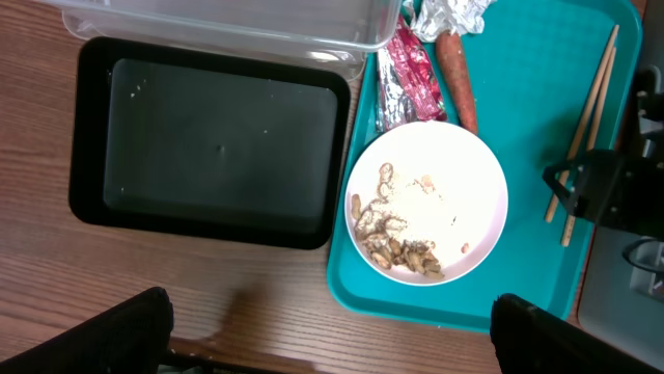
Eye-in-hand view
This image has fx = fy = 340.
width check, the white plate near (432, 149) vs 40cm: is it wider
no
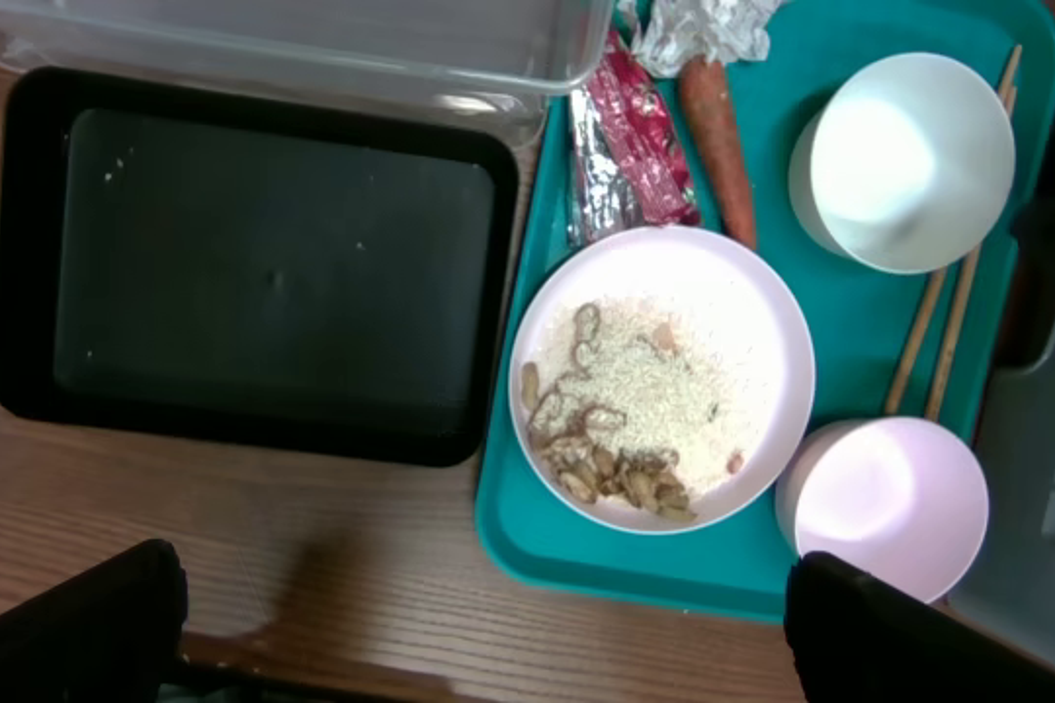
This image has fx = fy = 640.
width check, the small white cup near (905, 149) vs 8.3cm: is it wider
yes
